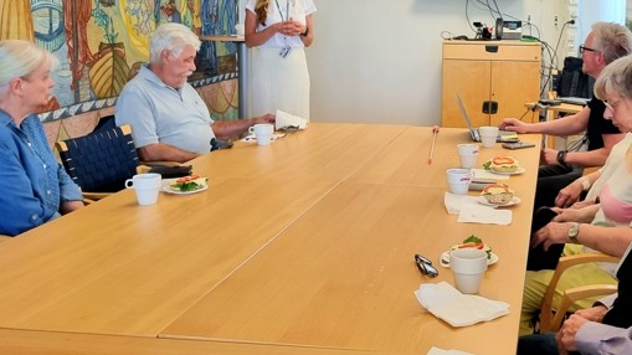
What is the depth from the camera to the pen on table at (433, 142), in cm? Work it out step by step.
Edge pixels: (436, 125), (427, 163)
Real size parallel to the image plane ≈ 20.5 cm
Apparent size = √((436 - 427)² + (163 - 125)²) = 39 px
Focal length ≈ 770 px
Depth = focal length · real size / apparent size = 770 · 20.5 / 39 = 404.7 cm
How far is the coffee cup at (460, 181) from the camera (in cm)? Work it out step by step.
Edge pixels: (459, 168), (459, 195)
Real size parallel to the image plane ≈ 9.6 cm
Apparent size = 195 - 168 = 27 px
Depth = focal length · real size / apparent size = 770 · 9.6 / 27 = 273.8 cm
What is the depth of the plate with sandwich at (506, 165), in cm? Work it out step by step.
Edge pixels: (483, 168), (523, 168)
Real size parallel to the image plane ≈ 16.6 cm
Apparent size = 523 - 483 = 40 px
Depth = focal length · real size / apparent size = 770 · 16.6 / 40 = 319.6 cm
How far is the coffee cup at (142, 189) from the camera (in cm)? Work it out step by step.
Edge pixels: (125, 185), (161, 185)
Real size parallel to the image plane ≈ 12.0 cm
Apparent size = 161 - 125 = 36 px
Depth = focal length · real size / apparent size = 770 · 12.0 / 36 = 256.7 cm
